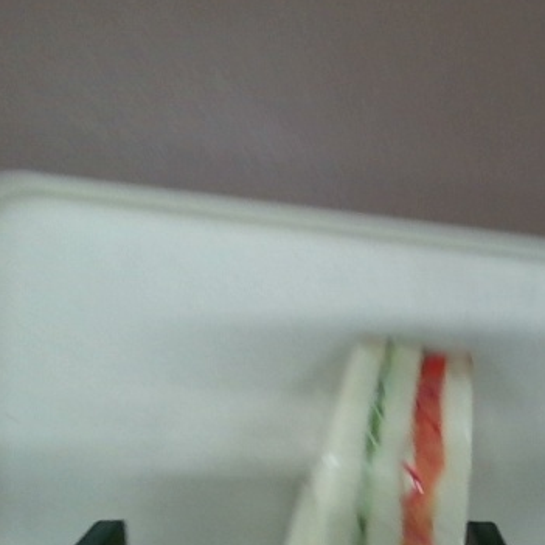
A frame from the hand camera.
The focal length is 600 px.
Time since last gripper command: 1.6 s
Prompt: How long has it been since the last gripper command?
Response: It has been 1.6 seconds since the last gripper command.

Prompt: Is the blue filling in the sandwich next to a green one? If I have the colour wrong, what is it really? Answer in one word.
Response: Red

Prompt: Along the approach axis only, how far from the fingertips to the sandwich at pixel column 387, row 536?
Response: Around 24 millimeters

Prompt: The cream tray at pixel column 124, row 348 is the target. How far do I shift sideways and vertically to align?
Response: 78 millimeters left, then 35 millimeters up

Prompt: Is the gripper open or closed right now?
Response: The gripper is open, with its two dark fingertips far apart.

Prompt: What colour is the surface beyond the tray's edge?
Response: Dull greyish brown

